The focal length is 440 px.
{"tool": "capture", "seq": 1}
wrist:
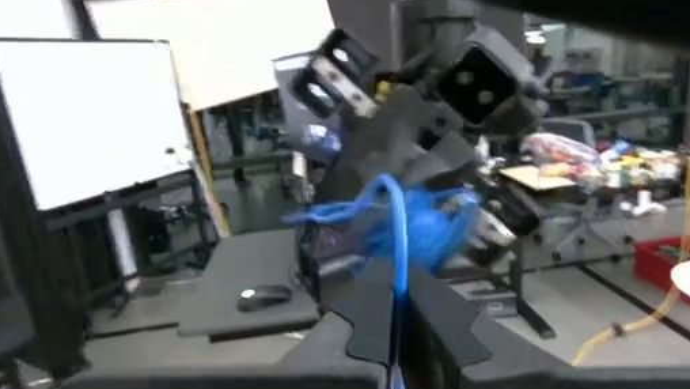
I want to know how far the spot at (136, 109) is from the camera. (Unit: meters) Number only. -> 2.87
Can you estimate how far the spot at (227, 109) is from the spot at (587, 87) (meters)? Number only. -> 3.32
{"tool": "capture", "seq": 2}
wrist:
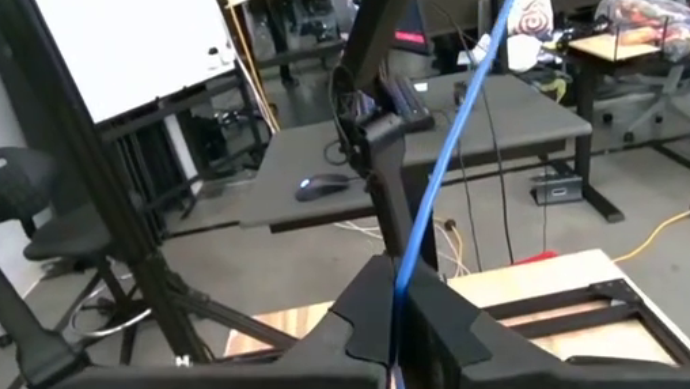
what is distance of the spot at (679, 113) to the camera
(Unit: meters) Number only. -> 2.98
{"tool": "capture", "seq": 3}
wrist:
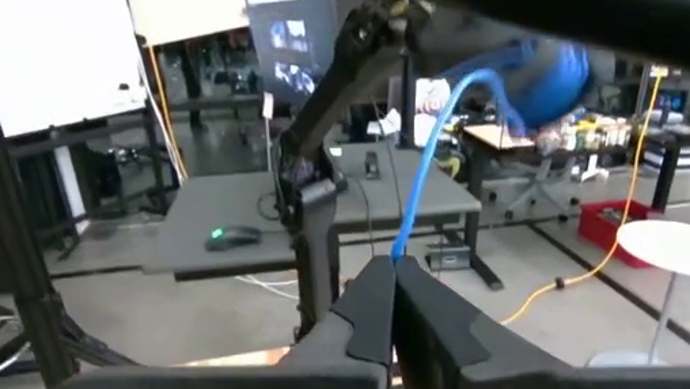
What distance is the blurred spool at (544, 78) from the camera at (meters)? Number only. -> 0.24
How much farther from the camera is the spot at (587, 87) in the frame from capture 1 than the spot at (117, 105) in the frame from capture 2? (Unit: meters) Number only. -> 1.55
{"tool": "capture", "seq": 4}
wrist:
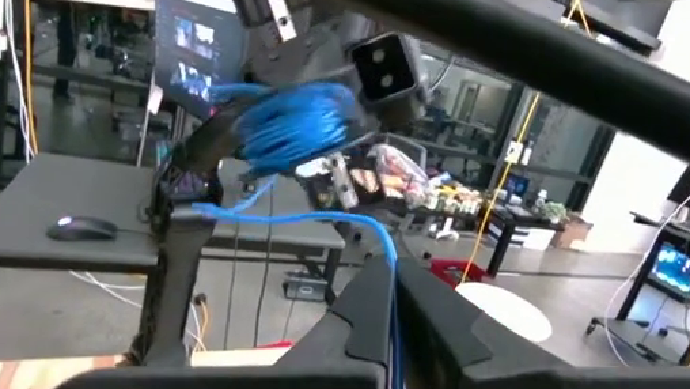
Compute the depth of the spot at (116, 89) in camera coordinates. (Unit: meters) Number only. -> 3.25
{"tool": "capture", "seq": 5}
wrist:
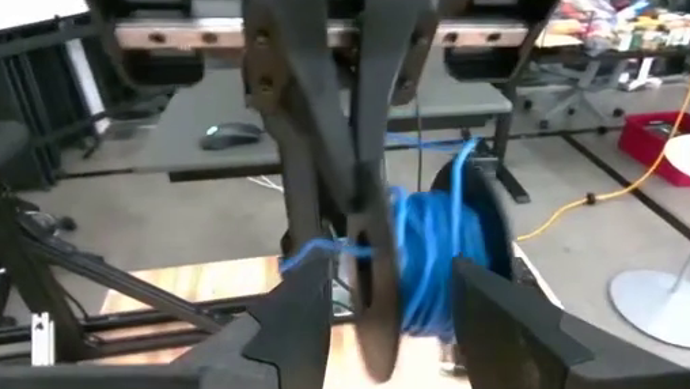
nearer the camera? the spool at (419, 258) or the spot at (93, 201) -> spool at (419, 258)
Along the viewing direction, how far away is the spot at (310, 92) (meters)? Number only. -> 0.15
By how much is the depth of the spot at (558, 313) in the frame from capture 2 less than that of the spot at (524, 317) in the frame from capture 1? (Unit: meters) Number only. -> 1.74
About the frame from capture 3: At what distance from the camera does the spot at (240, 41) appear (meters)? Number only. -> 3.44
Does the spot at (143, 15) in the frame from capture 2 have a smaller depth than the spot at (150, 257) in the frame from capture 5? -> no
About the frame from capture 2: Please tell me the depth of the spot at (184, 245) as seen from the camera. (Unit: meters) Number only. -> 2.84
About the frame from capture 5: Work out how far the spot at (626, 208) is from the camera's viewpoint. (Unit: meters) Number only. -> 2.27
